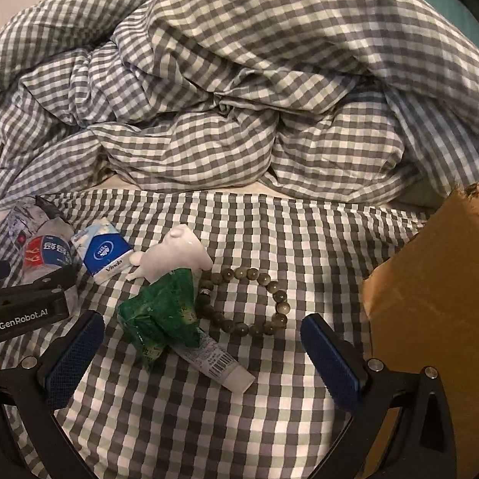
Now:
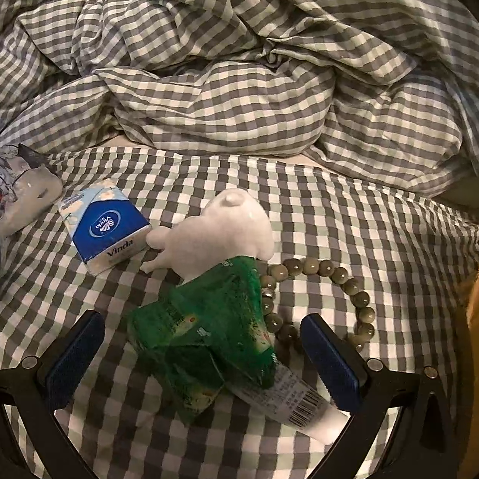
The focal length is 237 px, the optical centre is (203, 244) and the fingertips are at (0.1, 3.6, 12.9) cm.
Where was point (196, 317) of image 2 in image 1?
[150, 302]
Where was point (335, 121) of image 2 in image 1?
[282, 151]
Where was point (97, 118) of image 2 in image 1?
[95, 165]
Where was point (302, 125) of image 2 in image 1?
[248, 161]
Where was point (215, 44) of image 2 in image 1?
[177, 101]
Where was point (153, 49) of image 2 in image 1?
[131, 108]
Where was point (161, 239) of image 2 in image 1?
[138, 259]
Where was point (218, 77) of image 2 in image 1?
[182, 128]
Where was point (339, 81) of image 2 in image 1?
[282, 116]
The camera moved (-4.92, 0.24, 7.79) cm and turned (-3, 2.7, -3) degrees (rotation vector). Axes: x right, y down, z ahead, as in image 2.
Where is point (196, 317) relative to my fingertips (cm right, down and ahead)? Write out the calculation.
Same point in image 1: (150, 302)
Lens distortion: too large to triangulate
Depth by eye ≈ 10.2 cm
Right of the camera = (x - centre x) × depth / focal length = (196 - 203) × 10.2 / 237 = -0.3 cm
Down from the camera = (y - centre y) × depth / focal length = (317 - 244) × 10.2 / 237 = 3.1 cm
From the fingertips = (right, down, depth) - fingertips = (-0.3, 3.1, 10.2) - (0.1, 3.6, 12.9) = (-0.4, -0.5, -2.7) cm
Would the fingertips close on that exact spot? maybe
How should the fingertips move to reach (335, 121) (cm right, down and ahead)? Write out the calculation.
Same point in image 1: (282, 151)
Lens distortion: too large to triangulate
Depth by eye ≈ 20.5 cm
Right of the camera ≈ 14.5 cm
Down from the camera ≈ -13.5 cm
From the fingertips = (right, down, depth) - fingertips = (14.5, -13.5, 20.5) - (0.1, 3.6, 12.9) = (14.4, -17.1, 7.6) cm
Would the fingertips close on that exact spot? no
